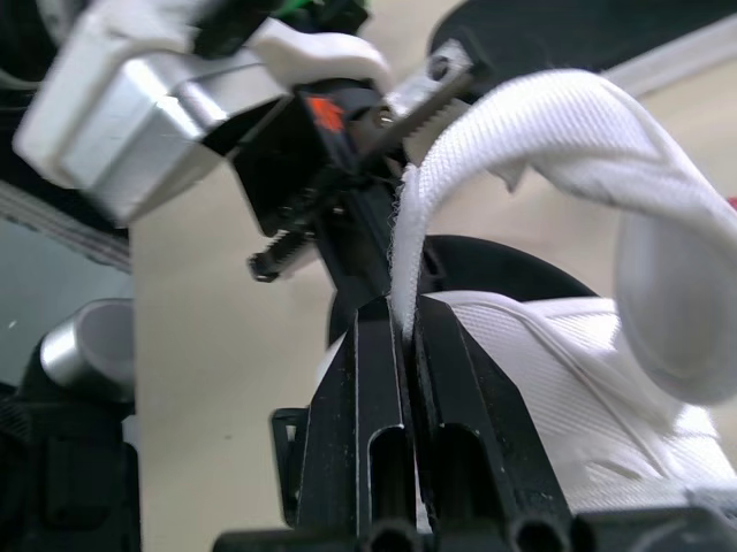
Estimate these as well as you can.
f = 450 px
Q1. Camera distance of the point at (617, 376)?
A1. 9.8 cm.

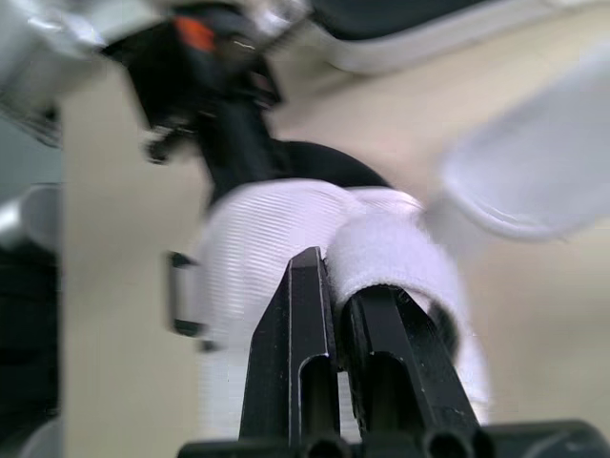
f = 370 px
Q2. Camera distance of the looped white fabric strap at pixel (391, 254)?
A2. 7.8 cm.

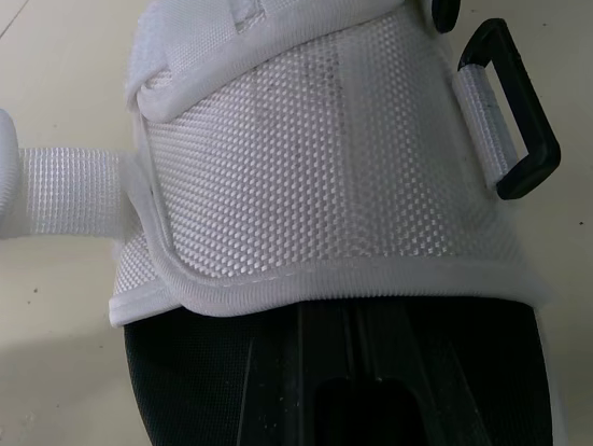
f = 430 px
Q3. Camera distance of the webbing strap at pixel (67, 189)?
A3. 9.8 cm.

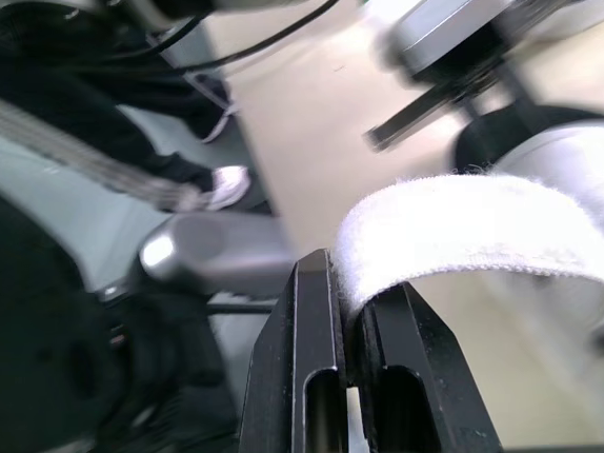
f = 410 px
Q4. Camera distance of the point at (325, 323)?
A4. 6.8 cm.

